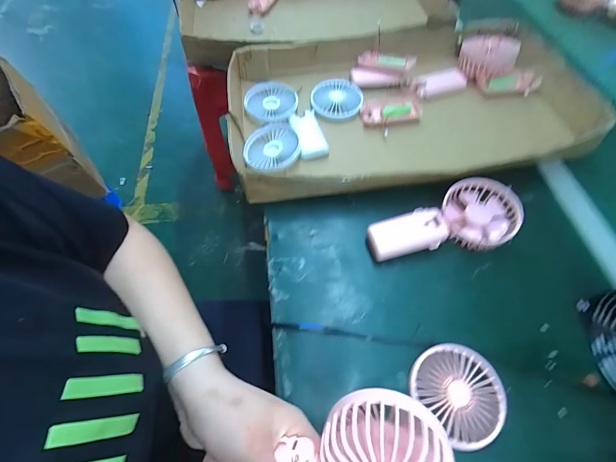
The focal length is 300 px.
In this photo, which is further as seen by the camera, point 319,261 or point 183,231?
point 183,231

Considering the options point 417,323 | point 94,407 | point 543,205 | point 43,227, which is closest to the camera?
point 94,407

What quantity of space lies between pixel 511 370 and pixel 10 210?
459 mm

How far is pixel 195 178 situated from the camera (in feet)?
4.246

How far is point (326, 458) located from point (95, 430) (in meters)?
0.148

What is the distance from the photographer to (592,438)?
0.926ft

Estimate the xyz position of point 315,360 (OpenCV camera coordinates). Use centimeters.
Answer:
(0.8, 14.2, 32.9)

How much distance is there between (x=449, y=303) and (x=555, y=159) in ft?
0.943

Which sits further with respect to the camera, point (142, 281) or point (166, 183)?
point (166, 183)

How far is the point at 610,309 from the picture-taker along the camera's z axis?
0.301 metres

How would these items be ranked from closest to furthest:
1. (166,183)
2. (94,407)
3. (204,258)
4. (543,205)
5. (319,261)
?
1. (94,407)
2. (319,261)
3. (543,205)
4. (204,258)
5. (166,183)

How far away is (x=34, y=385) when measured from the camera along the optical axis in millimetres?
168

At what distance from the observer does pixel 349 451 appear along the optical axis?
0.194 metres

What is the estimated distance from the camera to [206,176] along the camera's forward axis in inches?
50.02

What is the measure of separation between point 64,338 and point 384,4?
0.945 m

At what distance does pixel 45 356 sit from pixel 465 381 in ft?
1.125

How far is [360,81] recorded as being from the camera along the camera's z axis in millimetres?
540

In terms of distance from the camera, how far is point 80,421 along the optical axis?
0.599 ft

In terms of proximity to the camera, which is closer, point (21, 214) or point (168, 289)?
point (21, 214)

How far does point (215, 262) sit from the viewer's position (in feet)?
3.882

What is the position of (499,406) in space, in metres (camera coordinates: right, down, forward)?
(0.185, 0.170, 0.288)

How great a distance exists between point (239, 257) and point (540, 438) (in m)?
1.012

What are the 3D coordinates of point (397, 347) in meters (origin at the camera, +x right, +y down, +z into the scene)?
(0.098, 0.128, 0.327)
